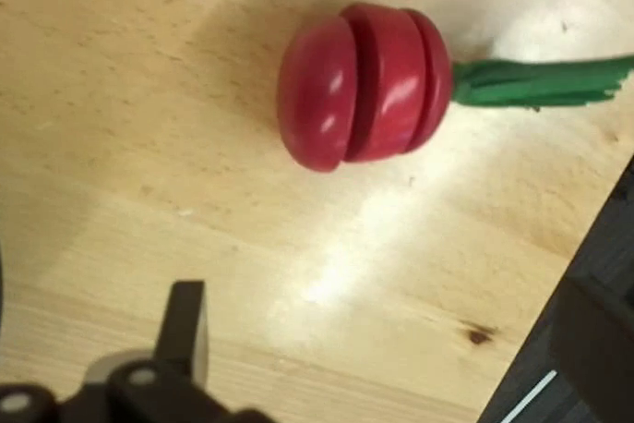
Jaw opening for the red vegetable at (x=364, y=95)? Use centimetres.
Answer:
5.6 cm
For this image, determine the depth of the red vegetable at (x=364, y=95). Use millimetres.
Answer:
210 mm
